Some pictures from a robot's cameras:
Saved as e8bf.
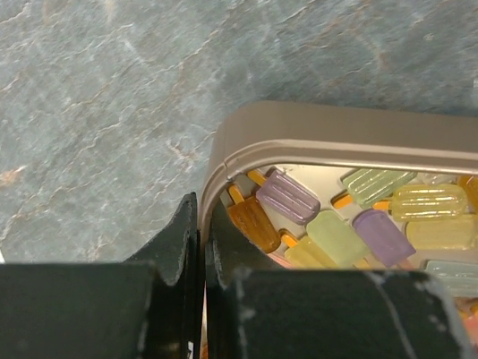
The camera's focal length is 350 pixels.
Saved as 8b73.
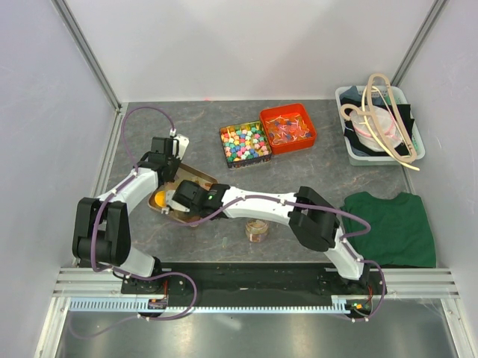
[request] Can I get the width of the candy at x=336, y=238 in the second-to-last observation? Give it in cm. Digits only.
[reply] 1.7
